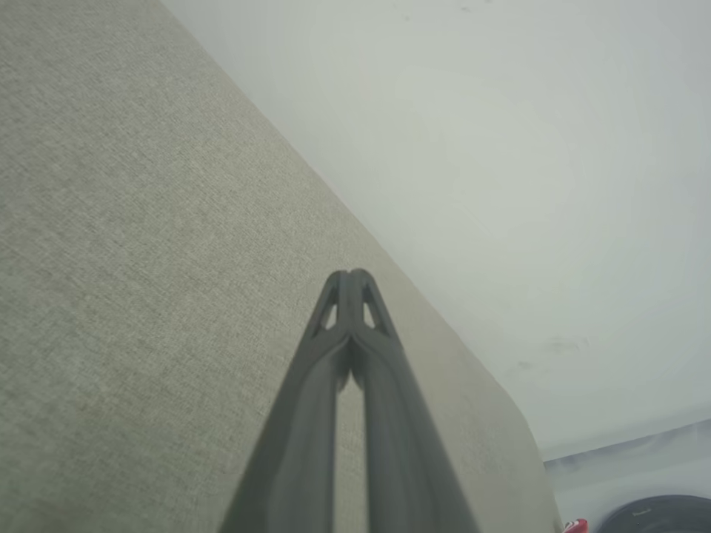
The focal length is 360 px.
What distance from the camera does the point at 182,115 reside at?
0.883 ft

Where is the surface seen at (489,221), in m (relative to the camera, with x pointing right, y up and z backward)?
(0.243, 0.083, -0.651)

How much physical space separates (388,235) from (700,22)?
549mm

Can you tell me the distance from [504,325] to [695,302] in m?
0.40

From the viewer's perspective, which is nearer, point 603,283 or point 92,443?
point 92,443

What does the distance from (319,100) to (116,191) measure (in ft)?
1.38

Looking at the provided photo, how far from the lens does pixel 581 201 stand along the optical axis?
617mm

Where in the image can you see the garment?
(577, 525)

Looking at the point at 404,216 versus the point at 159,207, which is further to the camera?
the point at 404,216

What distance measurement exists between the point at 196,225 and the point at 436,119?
1.459 ft

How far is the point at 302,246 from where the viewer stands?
1.012 feet

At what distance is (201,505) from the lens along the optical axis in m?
0.16

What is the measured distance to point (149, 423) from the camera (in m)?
0.16

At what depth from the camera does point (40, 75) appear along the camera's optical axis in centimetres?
19.0

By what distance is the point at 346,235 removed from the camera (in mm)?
390

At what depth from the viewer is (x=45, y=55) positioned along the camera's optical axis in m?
0.20

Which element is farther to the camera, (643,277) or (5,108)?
(643,277)

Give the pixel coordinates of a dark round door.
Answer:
[689, 517]

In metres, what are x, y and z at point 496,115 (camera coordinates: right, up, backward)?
(0.217, 0.234, -0.544)
